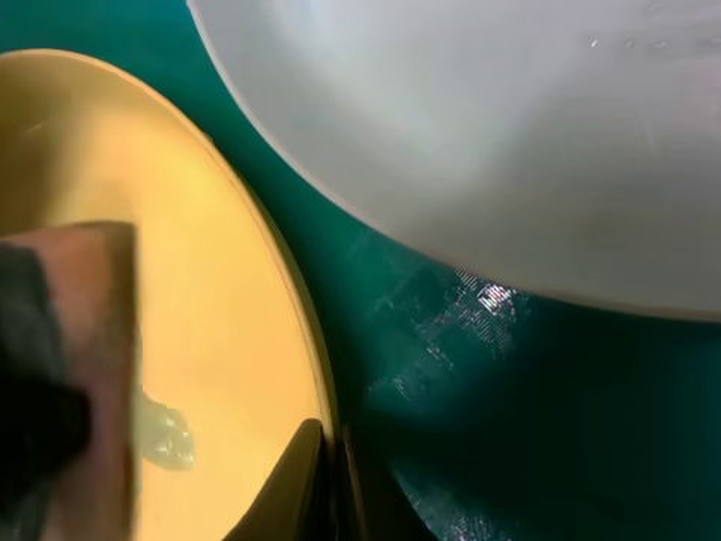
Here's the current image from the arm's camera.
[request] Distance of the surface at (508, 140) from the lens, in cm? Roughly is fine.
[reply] ~9 centimeters
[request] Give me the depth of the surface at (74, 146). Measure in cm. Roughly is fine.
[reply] ~13 centimeters
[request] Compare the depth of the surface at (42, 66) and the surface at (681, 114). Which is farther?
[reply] the surface at (42, 66)
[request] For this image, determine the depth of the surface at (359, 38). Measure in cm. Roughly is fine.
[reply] ~10 centimeters
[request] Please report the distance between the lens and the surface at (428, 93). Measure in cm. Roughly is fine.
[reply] ~10 centimeters
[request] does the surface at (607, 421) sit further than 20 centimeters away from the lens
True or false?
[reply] false
